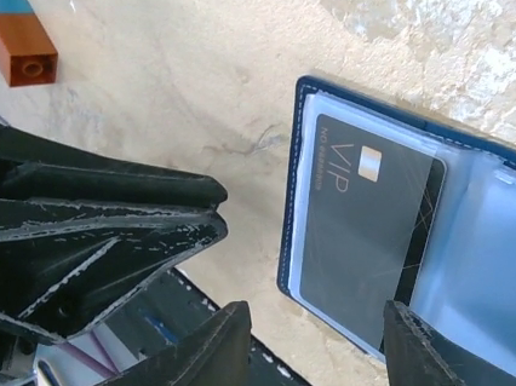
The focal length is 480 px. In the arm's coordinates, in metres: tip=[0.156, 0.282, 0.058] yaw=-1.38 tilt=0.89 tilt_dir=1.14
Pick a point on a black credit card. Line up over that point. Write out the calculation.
Black credit card: pixel (374, 193)
Spot straight below the gripper: (389, 275)
Offset right in the picture ~ -0.006 m
Offset up in the picture ~ 0.030 m
Picture right, in the arm's axes = (cos(yaw), sin(yaw)) = (cos(-1.38), sin(-1.38)) = (0.190, -0.982)
Picture up, in the arm's axes = (-sin(yaw), cos(yaw)) = (0.982, 0.190)
Move = offset right * picture right + offset up * picture up = -0.006 * (0.190, -0.982) + 0.030 * (0.982, 0.190) = (0.028, 0.012) m
Target = tip + move = (0.156, 0.282) + (0.028, 0.012) = (0.184, 0.294) m
Distance to move = sqrt(0.028**2 + 0.012**2) = 0.030 m
Lined up before the move (within 0.02 m)? 0.030 >= 0.02, so no
